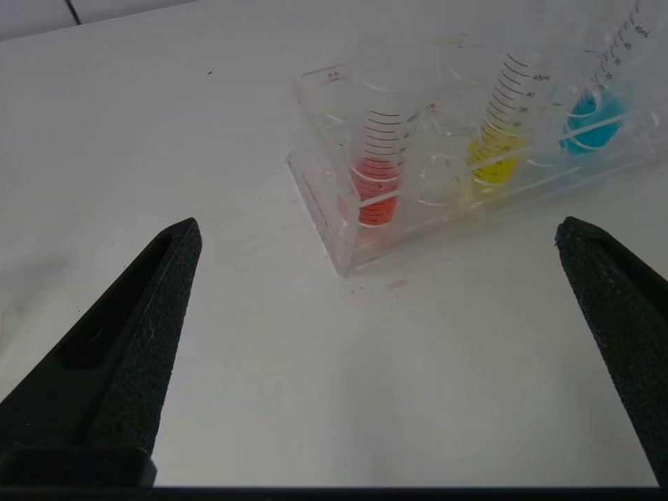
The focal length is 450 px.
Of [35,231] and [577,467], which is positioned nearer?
[577,467]

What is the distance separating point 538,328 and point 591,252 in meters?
0.164

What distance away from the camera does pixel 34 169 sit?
11.09 inches

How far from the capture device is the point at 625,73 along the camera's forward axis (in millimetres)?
226

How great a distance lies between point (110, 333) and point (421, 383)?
0.184 meters

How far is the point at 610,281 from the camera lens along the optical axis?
96 mm

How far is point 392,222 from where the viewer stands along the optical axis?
0.276m

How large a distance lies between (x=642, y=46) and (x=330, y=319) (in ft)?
0.680

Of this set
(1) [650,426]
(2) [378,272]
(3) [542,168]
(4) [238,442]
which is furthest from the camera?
(3) [542,168]

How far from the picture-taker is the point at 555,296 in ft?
0.858

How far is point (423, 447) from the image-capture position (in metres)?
0.222

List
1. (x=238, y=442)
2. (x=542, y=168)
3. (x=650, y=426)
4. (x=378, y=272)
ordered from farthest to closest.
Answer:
(x=542, y=168)
(x=378, y=272)
(x=238, y=442)
(x=650, y=426)

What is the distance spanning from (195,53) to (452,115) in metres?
0.194

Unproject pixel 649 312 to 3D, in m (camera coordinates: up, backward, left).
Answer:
(-0.012, -0.084, -0.061)

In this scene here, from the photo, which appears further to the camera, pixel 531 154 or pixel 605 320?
pixel 531 154

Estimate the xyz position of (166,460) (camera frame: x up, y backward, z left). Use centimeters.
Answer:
(-10.0, -21.5, 8.0)

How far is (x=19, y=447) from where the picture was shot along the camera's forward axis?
0.062 metres

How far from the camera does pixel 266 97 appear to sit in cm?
31.7

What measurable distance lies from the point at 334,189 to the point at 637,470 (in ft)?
0.729

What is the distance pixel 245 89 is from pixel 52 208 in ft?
0.482

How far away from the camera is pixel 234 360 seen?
237 millimetres

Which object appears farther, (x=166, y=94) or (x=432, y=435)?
(x=166, y=94)

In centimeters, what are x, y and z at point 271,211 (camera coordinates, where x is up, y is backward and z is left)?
(2.4, -27.7, 3.8)
